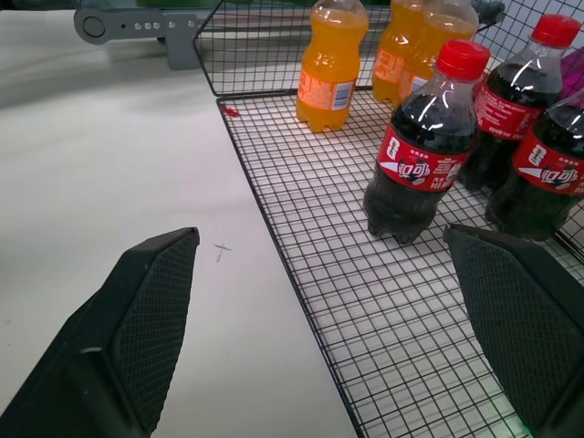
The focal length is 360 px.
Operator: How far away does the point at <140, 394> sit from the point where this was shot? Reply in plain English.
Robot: 2.5 inches or so.
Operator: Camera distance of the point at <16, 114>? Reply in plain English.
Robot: The depth is 14.7 inches.
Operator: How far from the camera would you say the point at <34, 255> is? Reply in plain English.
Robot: Its depth is about 10.3 inches.
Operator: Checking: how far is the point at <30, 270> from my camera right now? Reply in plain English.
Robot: Estimated at 10.0 inches.
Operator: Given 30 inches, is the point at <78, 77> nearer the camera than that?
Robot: yes
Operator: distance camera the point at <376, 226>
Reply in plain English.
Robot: 12.1 inches or so.
